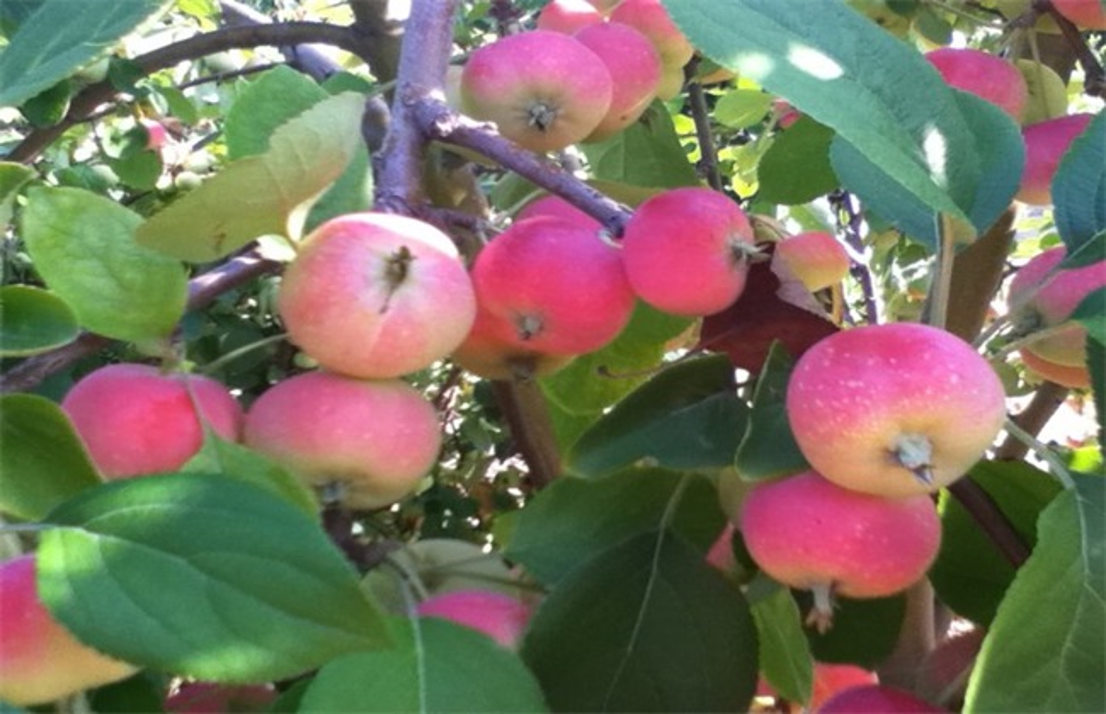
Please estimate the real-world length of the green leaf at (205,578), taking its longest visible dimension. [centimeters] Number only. 6.4
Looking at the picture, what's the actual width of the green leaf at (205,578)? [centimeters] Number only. 3.7
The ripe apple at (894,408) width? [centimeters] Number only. 4.3
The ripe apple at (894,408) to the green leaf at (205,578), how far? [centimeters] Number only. 13.6
